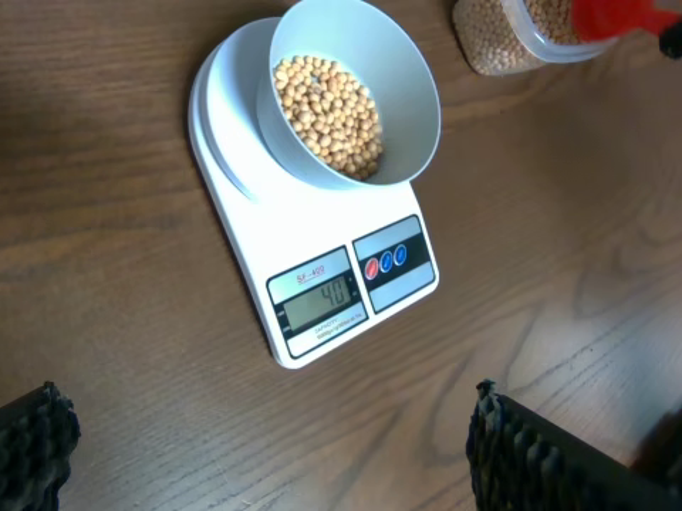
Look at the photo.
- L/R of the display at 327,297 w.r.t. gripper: right
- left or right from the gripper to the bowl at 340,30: right
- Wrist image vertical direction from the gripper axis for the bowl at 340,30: up
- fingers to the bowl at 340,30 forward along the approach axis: 10.3 inches
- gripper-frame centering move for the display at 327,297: 1.4 inches right and 3.6 inches down
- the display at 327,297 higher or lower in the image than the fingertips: higher
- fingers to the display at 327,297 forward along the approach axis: 7.8 inches
